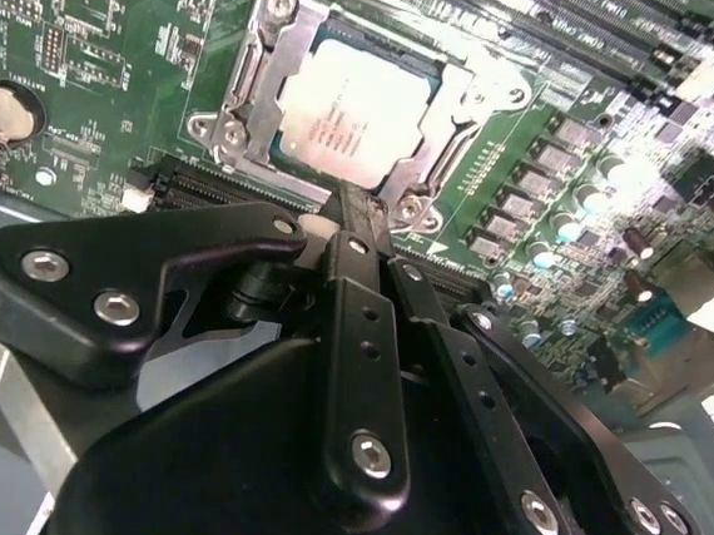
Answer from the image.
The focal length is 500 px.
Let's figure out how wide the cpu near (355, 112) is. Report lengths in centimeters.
Best guess: 4.9 cm.

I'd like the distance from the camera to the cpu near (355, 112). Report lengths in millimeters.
Its depth is about 165 mm.

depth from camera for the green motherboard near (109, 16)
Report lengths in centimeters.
That's 16.2 cm.

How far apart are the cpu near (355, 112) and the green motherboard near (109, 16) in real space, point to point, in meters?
Close to 0.087 m.

